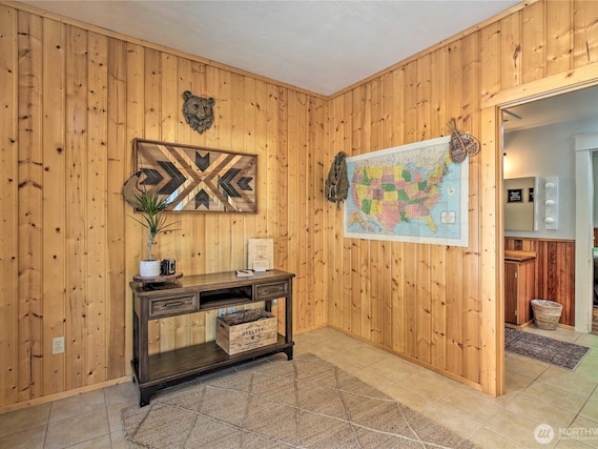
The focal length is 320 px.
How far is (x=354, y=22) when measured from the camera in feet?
7.94

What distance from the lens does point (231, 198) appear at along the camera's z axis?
310 centimetres

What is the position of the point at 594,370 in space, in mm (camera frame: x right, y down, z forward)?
(2573, 1274, 2816)

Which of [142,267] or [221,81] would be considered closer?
[142,267]

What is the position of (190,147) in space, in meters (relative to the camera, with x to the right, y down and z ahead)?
(-0.98, -0.69, 2.87)

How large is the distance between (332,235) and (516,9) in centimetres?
254

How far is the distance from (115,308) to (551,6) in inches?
150

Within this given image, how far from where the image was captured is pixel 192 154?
113 inches

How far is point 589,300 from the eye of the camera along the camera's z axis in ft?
12.4

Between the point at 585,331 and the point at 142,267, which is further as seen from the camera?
the point at 585,331

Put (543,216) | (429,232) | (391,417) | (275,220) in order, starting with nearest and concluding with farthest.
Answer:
(391,417)
(429,232)
(275,220)
(543,216)

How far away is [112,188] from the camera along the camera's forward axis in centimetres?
255

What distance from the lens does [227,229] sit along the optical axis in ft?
10.2

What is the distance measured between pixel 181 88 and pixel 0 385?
2625mm

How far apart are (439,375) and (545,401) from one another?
27.9 inches

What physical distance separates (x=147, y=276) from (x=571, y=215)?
4855 millimetres

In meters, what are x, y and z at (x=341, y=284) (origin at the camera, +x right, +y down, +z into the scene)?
(0.49, 0.71, 3.76)

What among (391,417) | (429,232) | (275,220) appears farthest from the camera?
(275,220)

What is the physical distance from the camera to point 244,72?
10.5 ft

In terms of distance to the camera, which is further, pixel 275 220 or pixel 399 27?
pixel 275 220

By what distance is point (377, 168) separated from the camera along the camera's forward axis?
3269 mm

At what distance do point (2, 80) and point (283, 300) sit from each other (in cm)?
292

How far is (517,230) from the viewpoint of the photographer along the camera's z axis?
4.55 meters
